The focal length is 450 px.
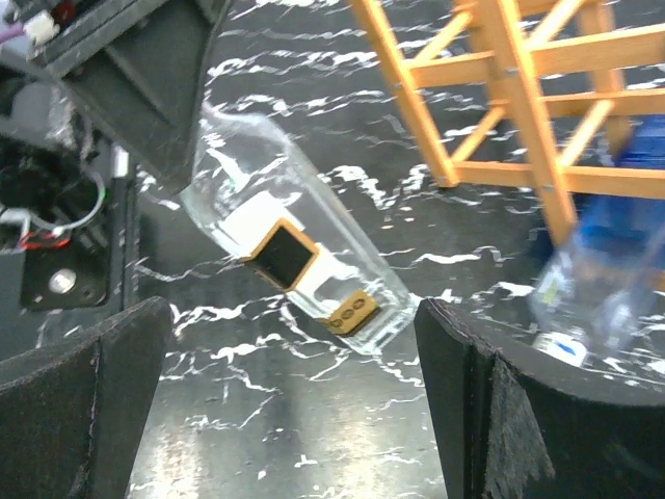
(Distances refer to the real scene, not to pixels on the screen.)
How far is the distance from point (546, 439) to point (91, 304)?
0.394 meters

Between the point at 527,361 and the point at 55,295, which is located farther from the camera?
the point at 55,295

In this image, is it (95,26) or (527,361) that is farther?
(95,26)

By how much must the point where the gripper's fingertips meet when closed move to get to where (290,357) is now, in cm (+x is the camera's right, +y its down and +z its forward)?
(-2.4, 7.4, 24.2)

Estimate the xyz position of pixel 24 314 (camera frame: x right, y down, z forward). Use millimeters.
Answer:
(-265, 56, 374)

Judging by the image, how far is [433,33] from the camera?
0.577 metres

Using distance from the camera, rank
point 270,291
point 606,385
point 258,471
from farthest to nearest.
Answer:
point 270,291 > point 258,471 > point 606,385

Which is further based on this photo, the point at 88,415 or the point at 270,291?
the point at 270,291

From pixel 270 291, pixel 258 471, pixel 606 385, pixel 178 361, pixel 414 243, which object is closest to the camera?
pixel 606 385

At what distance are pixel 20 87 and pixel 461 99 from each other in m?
0.431

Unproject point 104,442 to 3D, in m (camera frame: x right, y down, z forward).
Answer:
(-0.051, 0.043, 0.098)

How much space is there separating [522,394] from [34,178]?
337 mm

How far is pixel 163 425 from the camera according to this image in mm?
354

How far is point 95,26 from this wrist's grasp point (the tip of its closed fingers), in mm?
130

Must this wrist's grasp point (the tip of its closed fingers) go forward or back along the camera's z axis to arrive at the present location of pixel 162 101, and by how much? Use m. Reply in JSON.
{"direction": "forward", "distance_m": 0.056}

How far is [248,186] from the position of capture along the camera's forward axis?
10.12 inches

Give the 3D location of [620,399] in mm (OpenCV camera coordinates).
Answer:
(41, 21, 64)

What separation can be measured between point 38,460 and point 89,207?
36.2 centimetres

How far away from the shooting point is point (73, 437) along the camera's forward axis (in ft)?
0.277

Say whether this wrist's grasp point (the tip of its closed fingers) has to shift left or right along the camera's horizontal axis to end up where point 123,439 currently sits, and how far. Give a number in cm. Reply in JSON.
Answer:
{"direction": "left", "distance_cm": 3.9}

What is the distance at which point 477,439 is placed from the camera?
100 millimetres

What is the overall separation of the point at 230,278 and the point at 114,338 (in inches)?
12.33

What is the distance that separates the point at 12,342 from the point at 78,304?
2.32 inches

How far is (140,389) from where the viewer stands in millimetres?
120

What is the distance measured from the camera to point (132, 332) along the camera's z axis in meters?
0.114

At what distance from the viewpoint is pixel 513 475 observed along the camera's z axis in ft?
0.271

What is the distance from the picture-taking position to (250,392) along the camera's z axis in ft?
1.227
